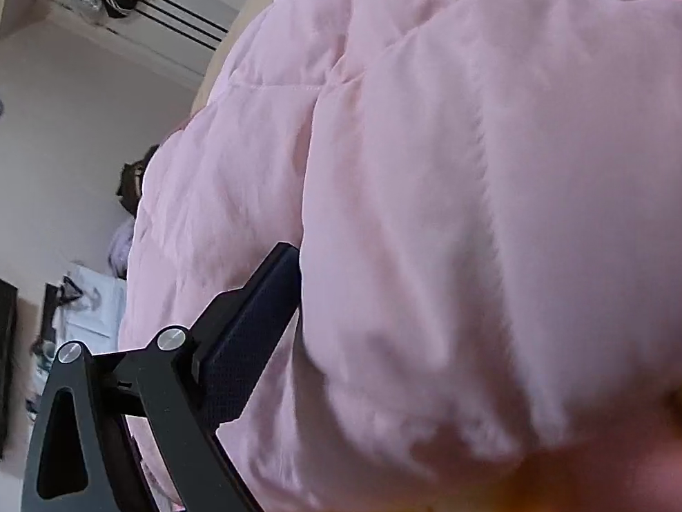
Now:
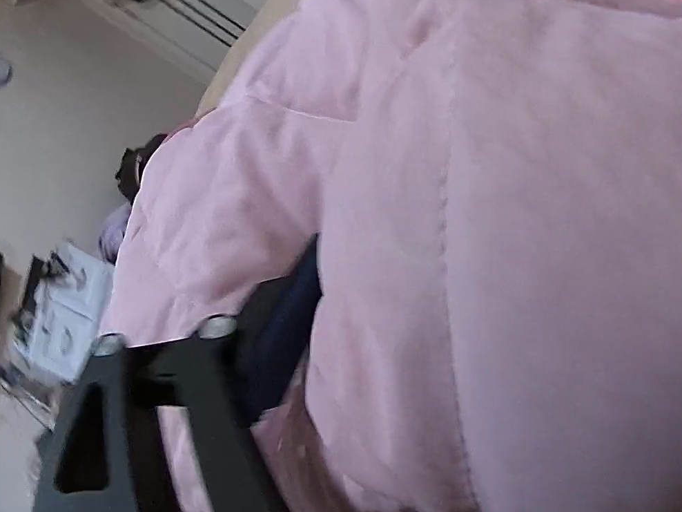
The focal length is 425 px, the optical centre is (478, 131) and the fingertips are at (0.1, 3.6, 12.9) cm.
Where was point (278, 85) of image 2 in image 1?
[250, 67]
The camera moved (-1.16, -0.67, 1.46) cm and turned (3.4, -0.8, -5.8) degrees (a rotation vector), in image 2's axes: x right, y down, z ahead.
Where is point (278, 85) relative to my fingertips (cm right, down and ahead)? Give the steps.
In image 1: (250, 67)
Lens distortion: too large to triangulate
Estimated depth ≈ 13.8 cm
Right of the camera ≈ -7.1 cm
Down from the camera ≈ -1.6 cm
From the fingertips = (right, down, depth) - fingertips = (-7.1, -1.6, 13.8) - (0.1, 3.6, 12.9) = (-7.2, -5.2, 0.9) cm
Between the fingers? no
